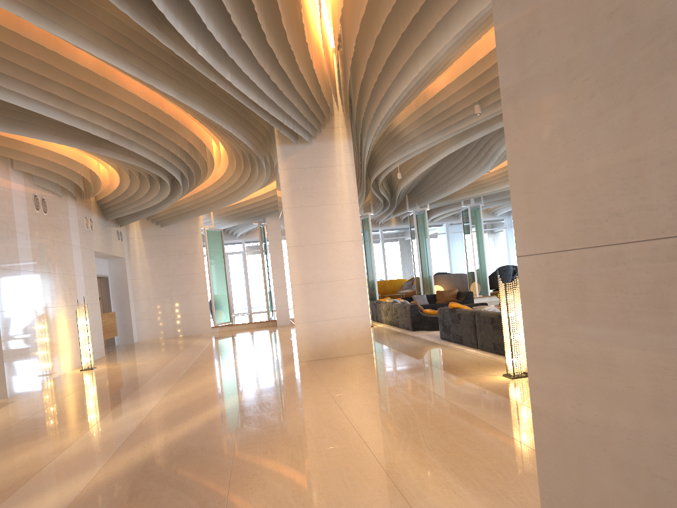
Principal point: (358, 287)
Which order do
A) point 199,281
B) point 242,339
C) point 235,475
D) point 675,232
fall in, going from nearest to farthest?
point 675,232, point 235,475, point 242,339, point 199,281

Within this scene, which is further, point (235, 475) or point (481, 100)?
point (481, 100)

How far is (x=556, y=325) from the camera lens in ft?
3.70

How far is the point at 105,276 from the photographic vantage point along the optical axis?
17.2m

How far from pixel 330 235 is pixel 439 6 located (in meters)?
4.65

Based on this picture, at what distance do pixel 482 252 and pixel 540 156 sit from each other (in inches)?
788

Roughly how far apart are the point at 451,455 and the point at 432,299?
13151 mm

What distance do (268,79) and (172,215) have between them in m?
11.1

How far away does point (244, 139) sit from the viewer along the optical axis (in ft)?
29.6

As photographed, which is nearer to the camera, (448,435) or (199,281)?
(448,435)

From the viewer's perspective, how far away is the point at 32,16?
4.63m

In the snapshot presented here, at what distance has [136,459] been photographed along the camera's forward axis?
4633 mm

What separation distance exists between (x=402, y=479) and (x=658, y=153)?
121 inches

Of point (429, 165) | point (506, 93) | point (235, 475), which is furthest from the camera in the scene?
point (429, 165)

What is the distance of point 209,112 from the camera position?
7584mm

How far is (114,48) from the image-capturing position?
552 cm

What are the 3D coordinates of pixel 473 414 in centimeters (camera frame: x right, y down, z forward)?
(97, 107, 497)

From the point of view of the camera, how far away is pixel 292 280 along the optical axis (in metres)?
9.49

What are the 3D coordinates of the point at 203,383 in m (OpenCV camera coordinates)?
(-2.20, 1.35, 8.28)

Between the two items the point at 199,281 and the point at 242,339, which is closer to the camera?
the point at 242,339

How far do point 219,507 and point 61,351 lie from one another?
931 centimetres

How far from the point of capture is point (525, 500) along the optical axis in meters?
3.06

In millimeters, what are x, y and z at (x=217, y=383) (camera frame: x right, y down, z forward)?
(-1942, 1324, 8079)
